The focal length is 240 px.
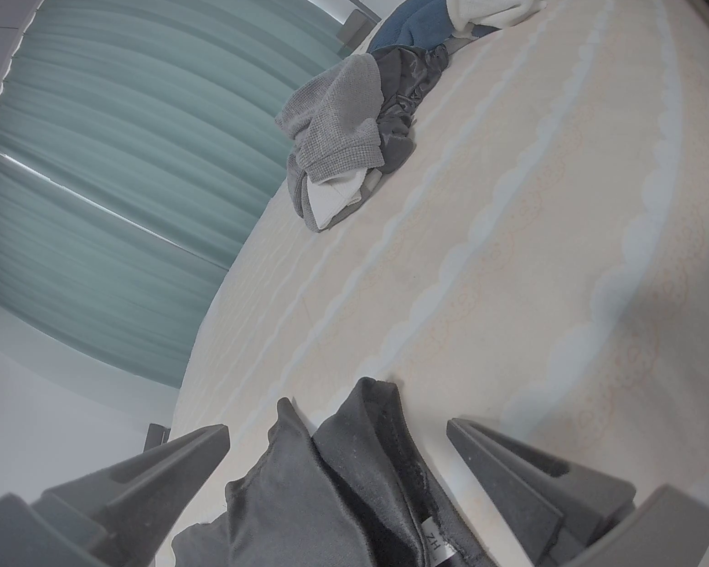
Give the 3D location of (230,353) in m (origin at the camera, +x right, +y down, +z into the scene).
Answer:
(-0.243, 0.134, 0.415)

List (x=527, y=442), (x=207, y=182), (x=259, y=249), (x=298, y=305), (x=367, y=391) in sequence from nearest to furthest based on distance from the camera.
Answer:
1. (x=527, y=442)
2. (x=367, y=391)
3. (x=298, y=305)
4. (x=259, y=249)
5. (x=207, y=182)

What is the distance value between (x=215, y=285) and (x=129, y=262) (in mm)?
688

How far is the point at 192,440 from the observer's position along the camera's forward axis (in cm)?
5.9

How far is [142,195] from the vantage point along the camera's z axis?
3.623 feet

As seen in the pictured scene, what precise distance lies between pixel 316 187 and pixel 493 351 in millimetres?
258

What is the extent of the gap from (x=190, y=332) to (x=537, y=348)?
224.7 centimetres

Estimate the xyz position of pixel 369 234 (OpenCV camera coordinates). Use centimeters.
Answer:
(1.4, -4.5, 21.9)

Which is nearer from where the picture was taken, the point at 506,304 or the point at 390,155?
the point at 506,304

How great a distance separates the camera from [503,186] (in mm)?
127

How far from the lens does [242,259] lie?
3.083 feet

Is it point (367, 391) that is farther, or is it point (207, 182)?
point (207, 182)

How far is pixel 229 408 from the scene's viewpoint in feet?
0.973

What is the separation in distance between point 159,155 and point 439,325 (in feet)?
5.545

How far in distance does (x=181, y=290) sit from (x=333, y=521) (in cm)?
192.5

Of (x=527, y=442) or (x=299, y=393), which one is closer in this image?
(x=527, y=442)

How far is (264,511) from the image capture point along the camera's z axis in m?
0.134

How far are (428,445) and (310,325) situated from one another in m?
0.155

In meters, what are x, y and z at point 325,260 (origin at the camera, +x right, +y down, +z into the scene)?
(-0.032, -0.026, 0.263)

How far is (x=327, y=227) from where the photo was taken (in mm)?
295

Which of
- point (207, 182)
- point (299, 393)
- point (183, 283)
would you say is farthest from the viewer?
point (183, 283)

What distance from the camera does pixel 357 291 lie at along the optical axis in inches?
7.56

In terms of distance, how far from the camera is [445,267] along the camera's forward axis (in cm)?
13.7
